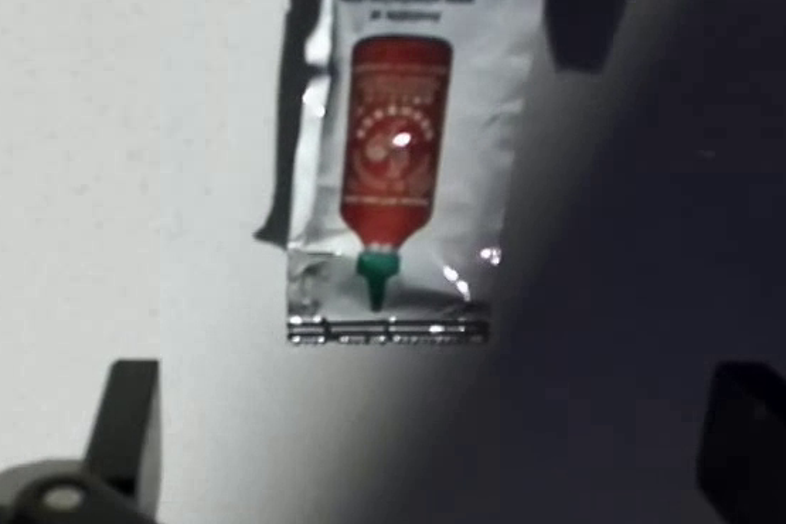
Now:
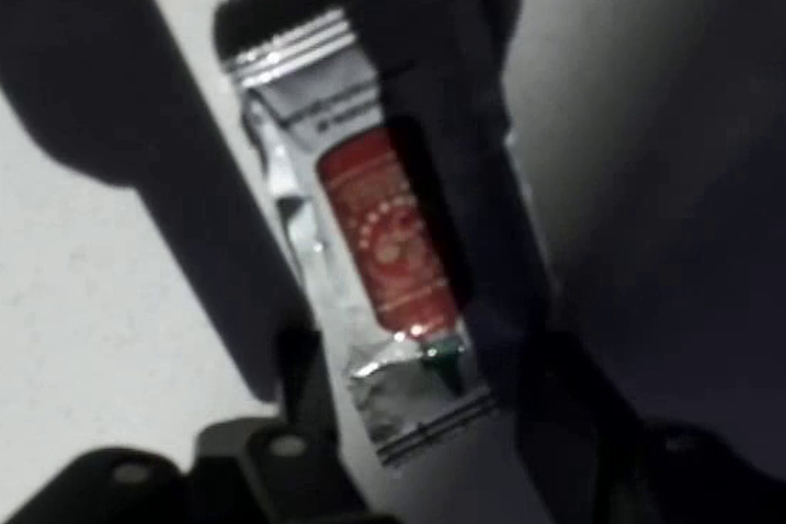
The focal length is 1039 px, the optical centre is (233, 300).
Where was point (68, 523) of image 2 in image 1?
on the gripper
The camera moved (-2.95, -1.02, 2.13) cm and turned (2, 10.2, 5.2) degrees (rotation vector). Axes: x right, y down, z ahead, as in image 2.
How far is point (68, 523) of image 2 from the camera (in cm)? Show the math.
Match in image 1: it moves with the camera, so can't triangulate
Depth ≈ 11.2 cm
